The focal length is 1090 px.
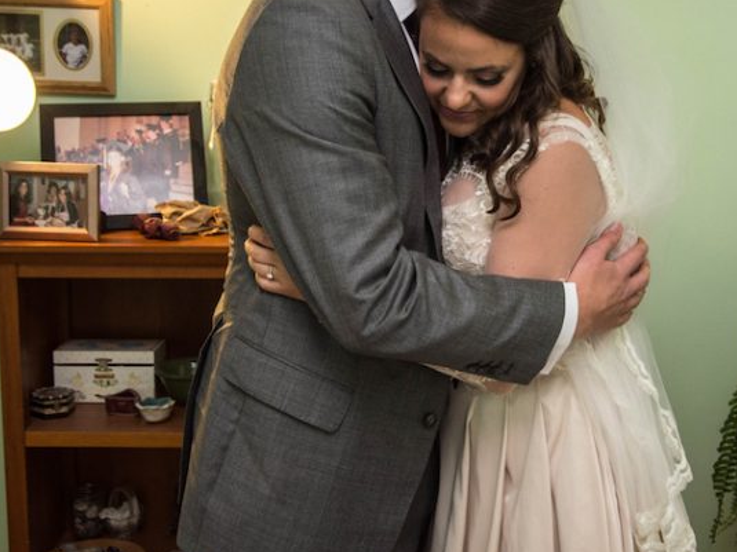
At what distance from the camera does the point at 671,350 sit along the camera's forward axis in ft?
8.46

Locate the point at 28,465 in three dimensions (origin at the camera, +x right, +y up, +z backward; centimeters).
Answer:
(-71, -40, -240)

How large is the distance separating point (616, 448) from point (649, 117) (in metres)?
0.54

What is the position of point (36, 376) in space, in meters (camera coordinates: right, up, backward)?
(-0.72, -0.21, -2.46)

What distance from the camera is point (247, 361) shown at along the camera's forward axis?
63.0 inches

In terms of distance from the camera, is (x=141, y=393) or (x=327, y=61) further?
(x=141, y=393)

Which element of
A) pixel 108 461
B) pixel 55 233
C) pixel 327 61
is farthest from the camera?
pixel 108 461

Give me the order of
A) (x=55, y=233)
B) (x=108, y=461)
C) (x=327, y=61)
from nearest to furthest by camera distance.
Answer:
1. (x=327, y=61)
2. (x=55, y=233)
3. (x=108, y=461)

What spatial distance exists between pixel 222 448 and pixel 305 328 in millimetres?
211

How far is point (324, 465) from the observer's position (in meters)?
1.58

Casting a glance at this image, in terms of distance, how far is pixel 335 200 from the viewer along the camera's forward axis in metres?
1.40

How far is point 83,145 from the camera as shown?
246 centimetres

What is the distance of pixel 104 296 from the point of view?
103 inches

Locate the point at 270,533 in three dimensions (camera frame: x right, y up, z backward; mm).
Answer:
(-136, -363, -1593)

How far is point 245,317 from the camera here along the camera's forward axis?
5.33ft

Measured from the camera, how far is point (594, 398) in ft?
5.58

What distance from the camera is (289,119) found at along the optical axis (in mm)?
1402

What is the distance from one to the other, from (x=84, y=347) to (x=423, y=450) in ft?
3.64

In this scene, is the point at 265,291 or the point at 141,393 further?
the point at 141,393

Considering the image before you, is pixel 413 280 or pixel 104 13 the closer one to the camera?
pixel 413 280

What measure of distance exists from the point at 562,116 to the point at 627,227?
0.24m

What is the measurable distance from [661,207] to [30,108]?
1.22 m

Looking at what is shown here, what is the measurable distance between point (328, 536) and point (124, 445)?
0.90 m
